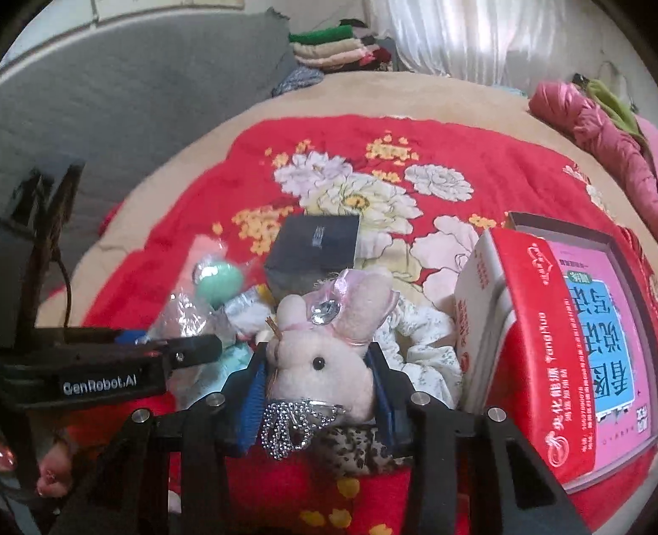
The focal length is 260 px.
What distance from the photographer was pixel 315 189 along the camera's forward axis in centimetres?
38.9

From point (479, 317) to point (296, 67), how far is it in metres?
1.799

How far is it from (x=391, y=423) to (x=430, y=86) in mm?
1328

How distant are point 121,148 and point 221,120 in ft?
1.464

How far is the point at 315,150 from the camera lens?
0.475m

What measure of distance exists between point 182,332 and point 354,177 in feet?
1.099

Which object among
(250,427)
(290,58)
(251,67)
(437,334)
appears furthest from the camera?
(290,58)

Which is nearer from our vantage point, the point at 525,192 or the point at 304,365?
the point at 304,365

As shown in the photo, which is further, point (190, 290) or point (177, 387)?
point (190, 290)

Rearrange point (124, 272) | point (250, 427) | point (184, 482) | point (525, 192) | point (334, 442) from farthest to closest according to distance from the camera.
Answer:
1. point (525, 192)
2. point (124, 272)
3. point (334, 442)
4. point (250, 427)
5. point (184, 482)

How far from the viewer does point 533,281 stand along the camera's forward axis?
12.9 centimetres

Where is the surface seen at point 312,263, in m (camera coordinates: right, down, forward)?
(-0.012, -0.003, 0.199)

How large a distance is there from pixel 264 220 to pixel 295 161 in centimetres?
18.7

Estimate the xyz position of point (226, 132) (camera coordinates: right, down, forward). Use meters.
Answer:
(-0.312, -0.419, 0.683)

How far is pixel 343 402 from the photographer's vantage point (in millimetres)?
87

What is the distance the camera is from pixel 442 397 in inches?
5.19

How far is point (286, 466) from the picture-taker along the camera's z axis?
0.143m

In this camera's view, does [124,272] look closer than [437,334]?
No

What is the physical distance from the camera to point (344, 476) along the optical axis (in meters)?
0.125

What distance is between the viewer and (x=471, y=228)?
0.279 m

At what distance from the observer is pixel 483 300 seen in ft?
0.495

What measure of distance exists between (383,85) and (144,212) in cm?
107.2

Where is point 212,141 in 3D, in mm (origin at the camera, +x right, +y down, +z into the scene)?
(-335, -373, 644)
